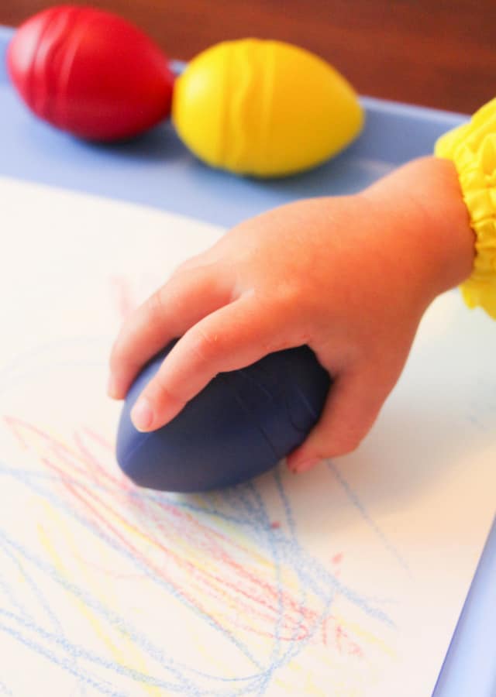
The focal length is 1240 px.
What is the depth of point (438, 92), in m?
0.447
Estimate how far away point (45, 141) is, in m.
0.403
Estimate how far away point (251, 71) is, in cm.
36.6
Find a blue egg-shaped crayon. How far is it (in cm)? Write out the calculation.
Location: (225, 424)
Endpoints: (122, 468), (329, 380)
Apparent span = sqrt((329 - 122)**2 + (468 - 380)**2) = 225 px
Actual span ~ 5.1 cm
Depth = focal length * actual span / apparent span = 1240 * 5.1 / 225 = 28.1 cm
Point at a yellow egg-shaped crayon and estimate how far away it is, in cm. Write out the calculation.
Location: (263, 108)
Endpoints: (173, 99), (363, 118)
Apparent span = sqrt((363 - 173)**2 + (118 - 99)**2) = 191 px
Actual span ~ 5.7 cm
Depth = focal length * actual span / apparent span = 1240 * 5.7 / 191 = 37.0 cm
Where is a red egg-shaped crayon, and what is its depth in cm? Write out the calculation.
Location: (91, 72)
Endpoints: (12, 39), (170, 106)
Apparent span = sqrt((170 - 12)**2 + (106 - 39)**2) = 172 px
Actual span ~ 5.3 cm
Depth = focal length * actual span / apparent span = 1240 * 5.3 / 172 = 38.2 cm
